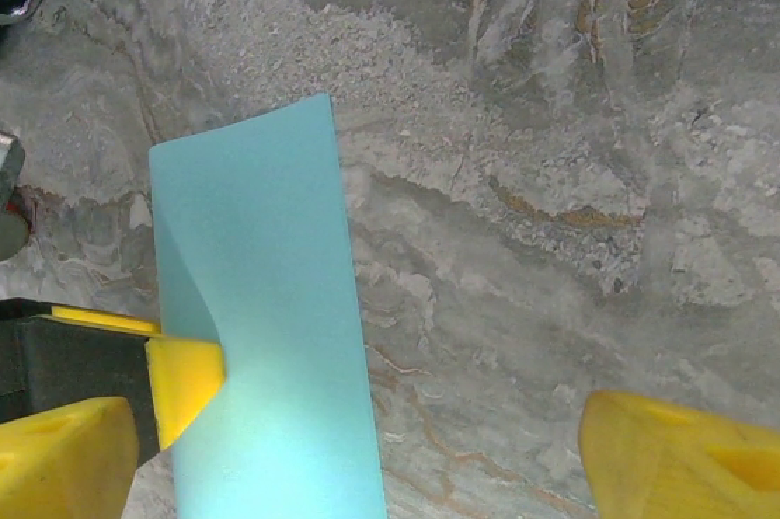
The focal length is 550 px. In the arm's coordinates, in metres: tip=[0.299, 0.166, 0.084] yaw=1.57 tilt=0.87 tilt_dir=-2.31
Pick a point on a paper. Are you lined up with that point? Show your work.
Paper: pixel (277, 469)
Where the gripper would land if lowered vertically: (527, 363)
Error right in the image ≈ -0.097 m
Error up in the image ≈ -0.047 m
Image right, in the arm's axes = (cos(yaw), sin(yaw)) = (cos(1.57), sin(1.57)) = (0.001, 1.000)
Image up, in the arm's axes = (-sin(yaw), cos(yaw)) = (-1.000, 0.001)
Move = error right × image right + error up × image up = -0.097 × (0.001, 1.000) + (-0.047) × (-1.000, 0.001) = (0.047, -0.097) m
New position = tip + move = (0.299, 0.166) + (0.047, -0.097) = (0.346, 0.069) m
Length of the move = √(0.047² + (-0.097)²) = 0.108 m
Lined up (within 0.02 m)? 0.108 ≥ 0.02, so no
